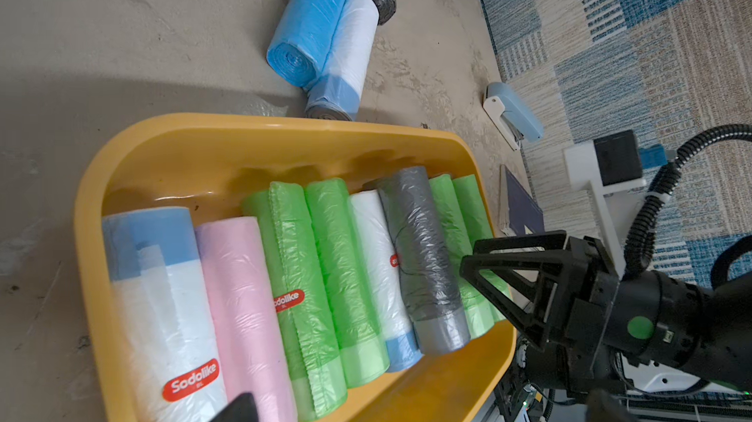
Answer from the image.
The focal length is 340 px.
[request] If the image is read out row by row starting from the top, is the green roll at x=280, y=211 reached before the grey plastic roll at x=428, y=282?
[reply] yes
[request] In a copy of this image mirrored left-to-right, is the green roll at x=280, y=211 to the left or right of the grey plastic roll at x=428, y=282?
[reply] right
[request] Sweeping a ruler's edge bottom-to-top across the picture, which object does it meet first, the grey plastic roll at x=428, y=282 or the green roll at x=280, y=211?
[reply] the grey plastic roll
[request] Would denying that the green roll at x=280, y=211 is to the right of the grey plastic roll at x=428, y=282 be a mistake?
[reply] no
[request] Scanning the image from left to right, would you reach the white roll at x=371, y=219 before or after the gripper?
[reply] before
